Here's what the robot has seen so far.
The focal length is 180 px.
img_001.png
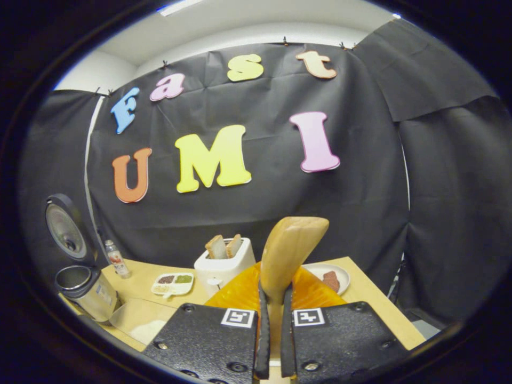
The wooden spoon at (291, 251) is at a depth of 8.8 cm.
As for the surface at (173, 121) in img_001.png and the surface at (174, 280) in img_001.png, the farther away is the surface at (173, 121) in img_001.png.
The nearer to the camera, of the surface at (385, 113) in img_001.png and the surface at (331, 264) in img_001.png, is the surface at (331, 264) in img_001.png.
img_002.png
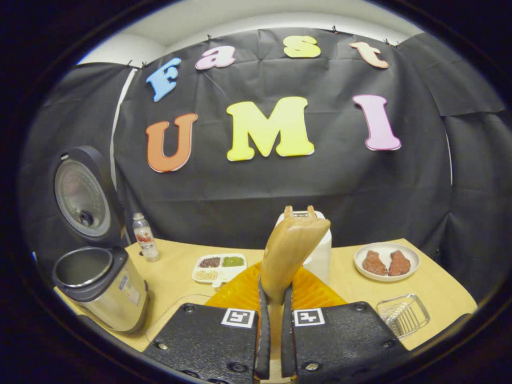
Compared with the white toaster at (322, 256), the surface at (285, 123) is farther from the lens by 34.7 cm.
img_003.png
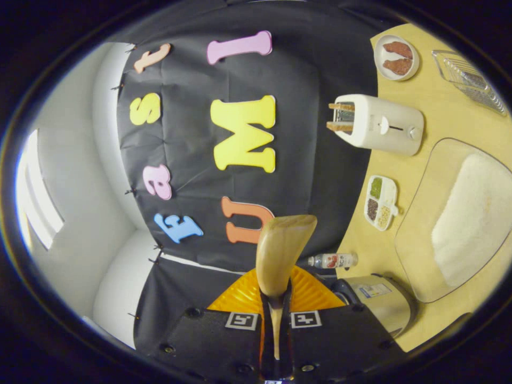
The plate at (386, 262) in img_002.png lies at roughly 34.8 cm from the camera.
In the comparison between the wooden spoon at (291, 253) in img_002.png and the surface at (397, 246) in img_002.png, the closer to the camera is the wooden spoon at (291, 253) in img_002.png.
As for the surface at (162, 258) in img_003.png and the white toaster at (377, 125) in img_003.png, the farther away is the surface at (162, 258) in img_003.png.
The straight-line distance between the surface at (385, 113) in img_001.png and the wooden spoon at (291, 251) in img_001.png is 96.4 cm.
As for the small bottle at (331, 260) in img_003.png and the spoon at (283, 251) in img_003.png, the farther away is the small bottle.
